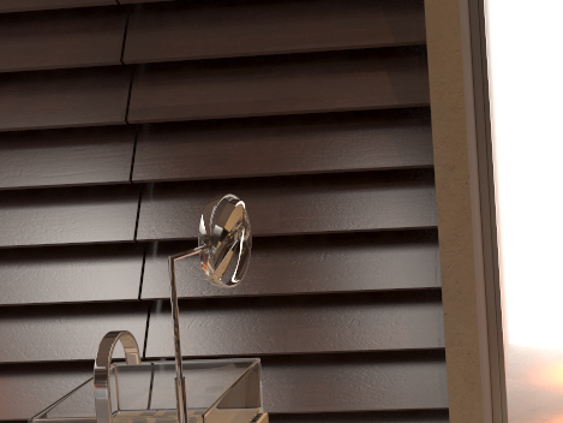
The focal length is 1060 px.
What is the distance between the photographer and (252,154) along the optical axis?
3.40m

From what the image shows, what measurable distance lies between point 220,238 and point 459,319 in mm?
1244

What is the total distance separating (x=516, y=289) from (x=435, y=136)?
794 mm

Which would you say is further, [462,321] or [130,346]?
[462,321]

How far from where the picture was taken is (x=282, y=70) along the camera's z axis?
338 cm

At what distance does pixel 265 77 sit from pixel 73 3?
651 millimetres

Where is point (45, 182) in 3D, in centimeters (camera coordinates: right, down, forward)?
(-75, -10, 354)

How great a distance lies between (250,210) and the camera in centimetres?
343

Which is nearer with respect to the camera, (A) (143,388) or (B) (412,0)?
(A) (143,388)

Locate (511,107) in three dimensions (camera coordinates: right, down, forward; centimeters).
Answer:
(77, -35, 351)

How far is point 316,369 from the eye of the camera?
347cm

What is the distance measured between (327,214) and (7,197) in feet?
3.56

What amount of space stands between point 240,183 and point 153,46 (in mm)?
515

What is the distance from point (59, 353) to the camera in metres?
3.60

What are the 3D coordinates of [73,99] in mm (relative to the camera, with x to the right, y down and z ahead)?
(-664, -365, 3524)

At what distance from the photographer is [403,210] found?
10.8 feet

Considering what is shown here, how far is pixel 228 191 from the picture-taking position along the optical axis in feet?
11.4

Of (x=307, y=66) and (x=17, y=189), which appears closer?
(x=307, y=66)

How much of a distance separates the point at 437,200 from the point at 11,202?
1455 millimetres

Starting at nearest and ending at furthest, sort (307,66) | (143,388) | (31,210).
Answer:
(143,388) < (307,66) < (31,210)

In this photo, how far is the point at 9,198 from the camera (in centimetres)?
366

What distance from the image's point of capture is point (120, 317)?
11.8ft

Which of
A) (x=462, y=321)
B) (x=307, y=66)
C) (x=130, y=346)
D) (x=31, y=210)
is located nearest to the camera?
(x=130, y=346)
